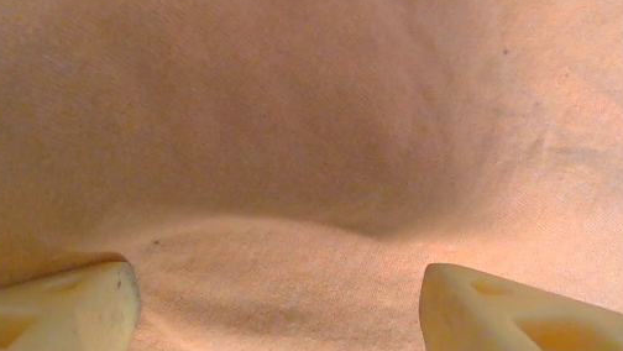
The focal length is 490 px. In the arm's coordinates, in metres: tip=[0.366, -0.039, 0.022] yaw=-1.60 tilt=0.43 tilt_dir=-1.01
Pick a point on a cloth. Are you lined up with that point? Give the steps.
Cloth: at (279, 54)
Going straight down, the gripper lands at: (260, 263)
Gap right in the image ~ 0.004 m
Gap up in the image ~ 0.044 m
Image right, in the arm's axes = (cos(yaw), sin(yaw)) = (cos(-1.60), sin(-1.60)) = (-0.029, -1.000)
Image up, in the arm's axes = (-sin(yaw), cos(yaw)) = (1.000, -0.029)
Move = gap right * image right + gap up * image up = 0.004 * (-0.029, -1.000) + 0.044 * (1.000, -0.029) = (0.044, -0.005) m
New position = tip + move = (0.366, -0.039) + (0.044, -0.005) = (0.410, -0.044) m
Distance to move = sqrt(0.044**2 + (-0.005)**2) = 0.044 m
Lined up (within 0.02 m)? 0.044 >= 0.02, so no
